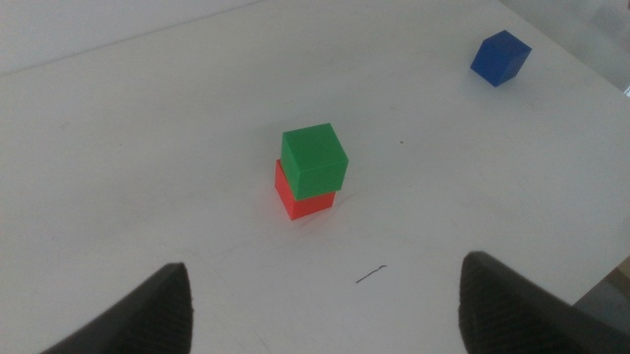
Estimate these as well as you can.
1. Width of the blue cube located at (500, 56) please. Answer in inches.
2.6 inches
2. How far do you reckon the blue cube located at (500, 56) is from the green cube located at (315, 156) (inches)?
14.4 inches
3. which of the red cube located at (309, 206) and the blue cube located at (500, 56) does the camera see from farther away
the blue cube
